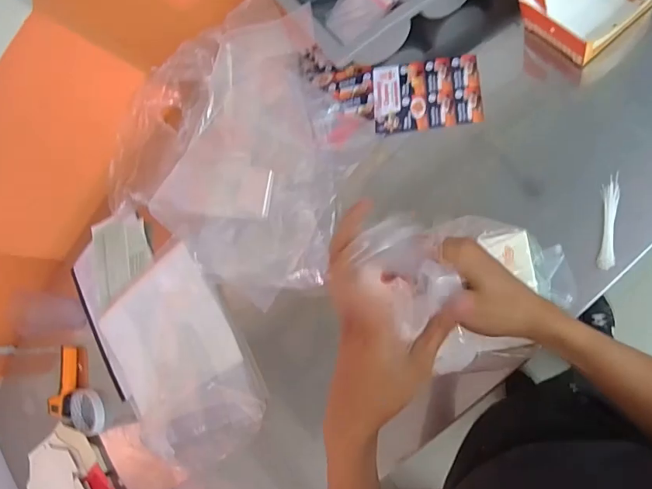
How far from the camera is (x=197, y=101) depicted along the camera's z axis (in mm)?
763

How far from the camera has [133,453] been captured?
0.77 m

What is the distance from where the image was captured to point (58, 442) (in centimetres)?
82.4

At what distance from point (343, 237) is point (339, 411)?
128mm

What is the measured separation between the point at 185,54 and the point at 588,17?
605mm

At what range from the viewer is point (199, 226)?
2.358ft

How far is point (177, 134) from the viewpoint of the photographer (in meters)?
0.78

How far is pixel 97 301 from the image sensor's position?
2.724 feet

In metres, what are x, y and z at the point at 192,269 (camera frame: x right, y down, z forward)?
(-0.205, 0.033, 0.713)

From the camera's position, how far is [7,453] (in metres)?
0.95

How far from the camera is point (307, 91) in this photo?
0.67 metres

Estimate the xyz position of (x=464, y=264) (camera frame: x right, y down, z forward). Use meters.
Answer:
(0.106, 0.015, 0.359)

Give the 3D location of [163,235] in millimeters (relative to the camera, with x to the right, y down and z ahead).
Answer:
(-273, -20, 769)

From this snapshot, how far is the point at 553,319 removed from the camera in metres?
0.34
